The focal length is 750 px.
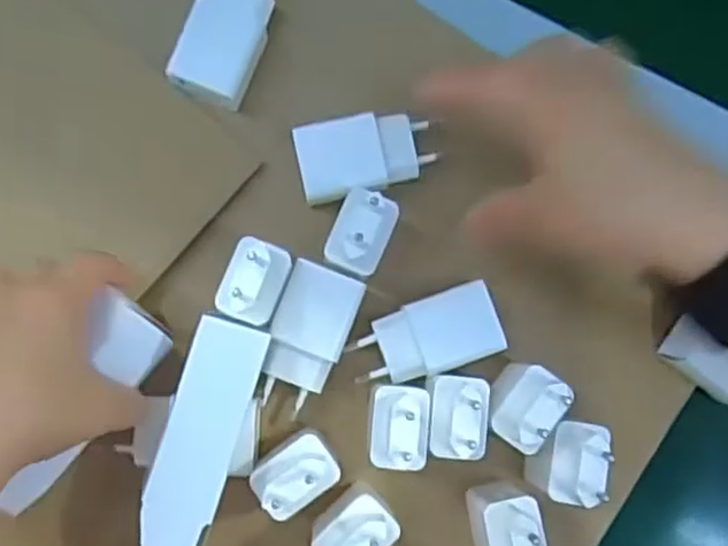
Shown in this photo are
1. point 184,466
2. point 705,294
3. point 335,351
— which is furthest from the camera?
point 335,351

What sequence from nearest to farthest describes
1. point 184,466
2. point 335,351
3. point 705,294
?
point 705,294
point 184,466
point 335,351

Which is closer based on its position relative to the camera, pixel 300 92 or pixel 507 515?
pixel 507 515

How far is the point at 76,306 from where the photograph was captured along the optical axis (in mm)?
320

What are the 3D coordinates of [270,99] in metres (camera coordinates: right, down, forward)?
(-0.052, -0.096, 0.419)

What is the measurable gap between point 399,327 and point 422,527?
10.9 cm

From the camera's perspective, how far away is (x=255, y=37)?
404 millimetres

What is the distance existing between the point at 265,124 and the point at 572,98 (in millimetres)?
183

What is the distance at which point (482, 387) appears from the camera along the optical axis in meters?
0.366

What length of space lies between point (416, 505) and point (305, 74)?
9.58 inches

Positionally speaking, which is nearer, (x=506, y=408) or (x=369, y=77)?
(x=506, y=408)

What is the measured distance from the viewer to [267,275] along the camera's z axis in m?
0.357

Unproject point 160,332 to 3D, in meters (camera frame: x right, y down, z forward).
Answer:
(-0.099, 0.029, 0.364)

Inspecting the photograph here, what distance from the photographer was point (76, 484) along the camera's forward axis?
1.304 feet

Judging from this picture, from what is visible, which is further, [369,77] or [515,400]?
[369,77]

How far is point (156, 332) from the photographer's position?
363mm

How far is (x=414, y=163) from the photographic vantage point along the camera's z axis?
40.2cm

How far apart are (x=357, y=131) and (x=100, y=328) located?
162 mm

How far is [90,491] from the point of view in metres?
0.397

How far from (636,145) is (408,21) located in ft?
0.595

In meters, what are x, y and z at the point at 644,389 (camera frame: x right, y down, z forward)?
(0.156, 0.065, 0.423)

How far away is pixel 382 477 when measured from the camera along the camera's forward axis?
40.3 cm

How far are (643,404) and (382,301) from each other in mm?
157
